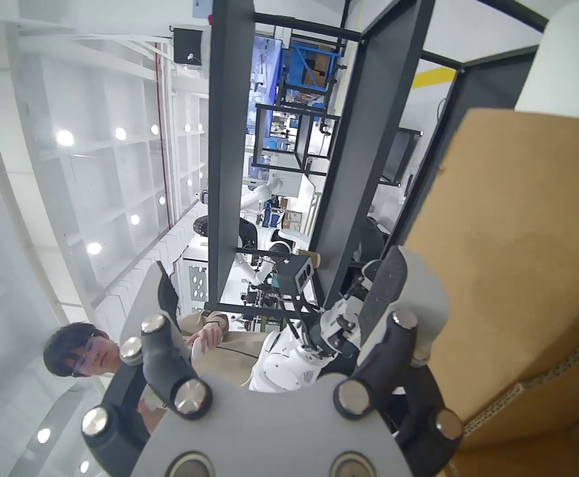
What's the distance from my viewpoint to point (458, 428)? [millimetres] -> 59 millimetres.
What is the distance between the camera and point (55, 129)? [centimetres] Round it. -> 268 centimetres.
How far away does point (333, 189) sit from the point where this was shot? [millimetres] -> 732 millimetres.
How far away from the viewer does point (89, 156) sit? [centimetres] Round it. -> 320 centimetres.
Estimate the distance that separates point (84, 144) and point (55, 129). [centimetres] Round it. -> 46 centimetres.
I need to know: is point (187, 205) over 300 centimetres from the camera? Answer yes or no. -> Yes.
